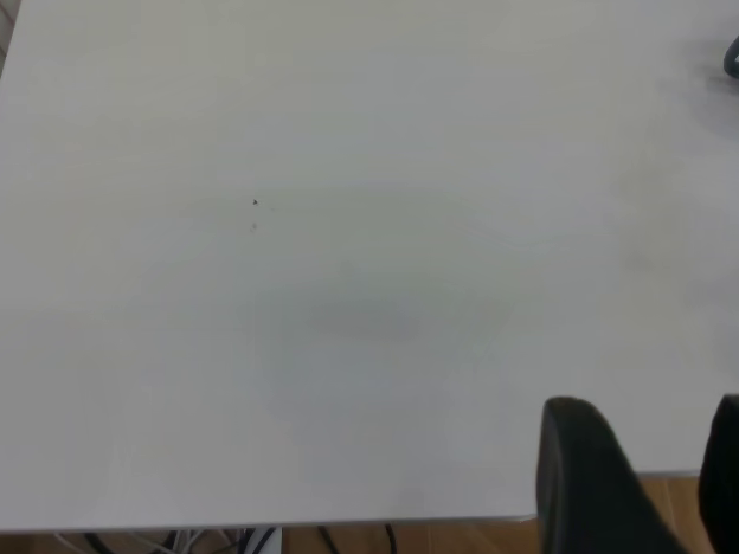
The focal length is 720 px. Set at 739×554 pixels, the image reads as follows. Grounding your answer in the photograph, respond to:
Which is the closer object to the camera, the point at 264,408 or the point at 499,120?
the point at 264,408

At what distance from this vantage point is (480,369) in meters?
0.492

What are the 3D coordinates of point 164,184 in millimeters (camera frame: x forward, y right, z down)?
(568, -159, -72)

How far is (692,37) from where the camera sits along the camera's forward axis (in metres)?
0.620

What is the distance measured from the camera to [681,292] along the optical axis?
1.685ft

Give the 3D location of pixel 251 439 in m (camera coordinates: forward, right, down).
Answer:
(0.476, -0.077, 0.107)

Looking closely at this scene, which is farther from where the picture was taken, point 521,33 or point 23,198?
point 521,33

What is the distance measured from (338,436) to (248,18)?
15.05 inches

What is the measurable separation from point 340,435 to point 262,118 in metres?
0.270

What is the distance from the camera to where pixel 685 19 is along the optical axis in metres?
0.630

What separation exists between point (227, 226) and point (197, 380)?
0.400 ft

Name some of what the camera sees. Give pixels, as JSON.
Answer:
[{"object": "grey cup", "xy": [734, 52]}]

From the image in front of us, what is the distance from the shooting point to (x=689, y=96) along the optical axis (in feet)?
1.942

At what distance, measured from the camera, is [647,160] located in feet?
1.855

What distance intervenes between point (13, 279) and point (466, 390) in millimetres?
335

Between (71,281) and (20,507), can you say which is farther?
(71,281)

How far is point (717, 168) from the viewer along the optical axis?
1.838ft

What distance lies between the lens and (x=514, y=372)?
49.1cm
